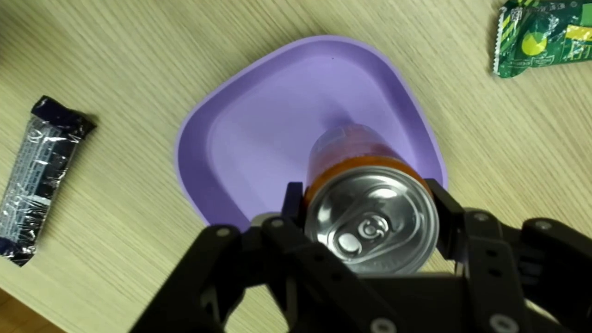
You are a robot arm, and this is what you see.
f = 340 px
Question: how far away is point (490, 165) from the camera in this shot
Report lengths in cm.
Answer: 27.4

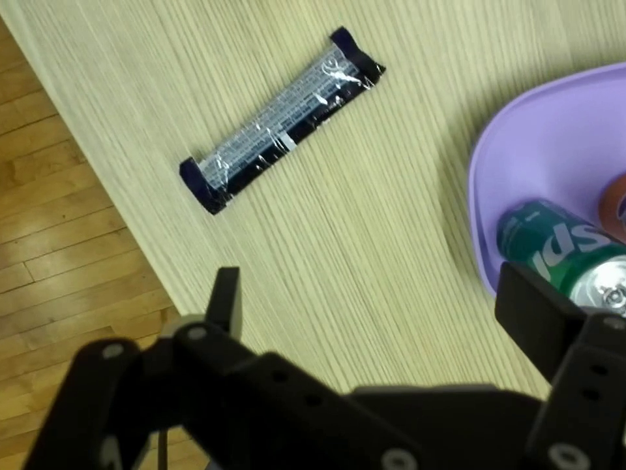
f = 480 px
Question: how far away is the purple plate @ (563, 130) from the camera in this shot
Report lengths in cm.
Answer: 36.7

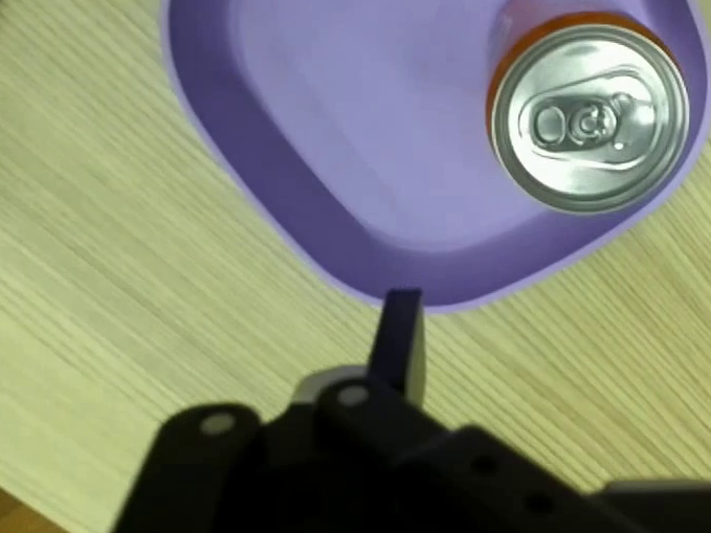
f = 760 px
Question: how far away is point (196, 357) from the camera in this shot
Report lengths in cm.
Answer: 39.3

